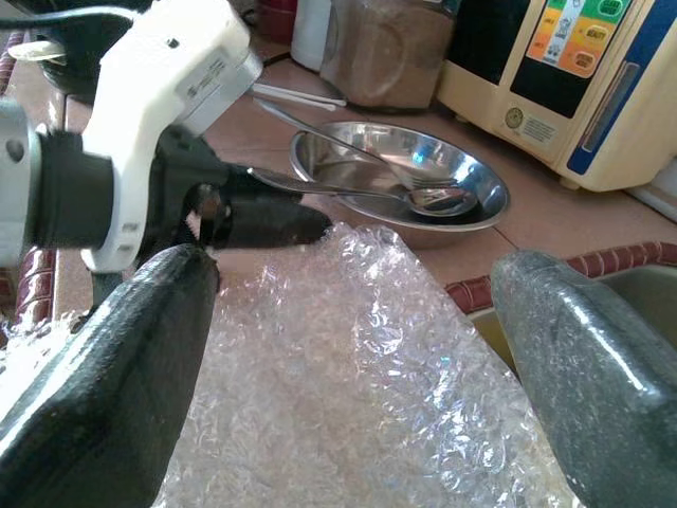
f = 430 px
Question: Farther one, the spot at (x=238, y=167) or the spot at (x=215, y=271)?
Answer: That's the spot at (x=238, y=167).

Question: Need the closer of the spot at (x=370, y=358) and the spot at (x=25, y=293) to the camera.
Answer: I'd say the spot at (x=370, y=358).

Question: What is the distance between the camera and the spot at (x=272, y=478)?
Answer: The depth is 0.126 meters.

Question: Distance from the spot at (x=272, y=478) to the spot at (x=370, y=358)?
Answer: Somewhere around 0.052 meters.

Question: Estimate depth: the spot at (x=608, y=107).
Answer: 0.332 meters, roughly.

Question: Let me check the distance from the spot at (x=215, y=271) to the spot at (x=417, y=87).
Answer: It comes to 0.428 meters.

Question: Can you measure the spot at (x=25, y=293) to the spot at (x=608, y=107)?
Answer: My estimate is 0.411 meters.

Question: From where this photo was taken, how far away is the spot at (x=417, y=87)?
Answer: The spot at (x=417, y=87) sits about 0.468 meters away.

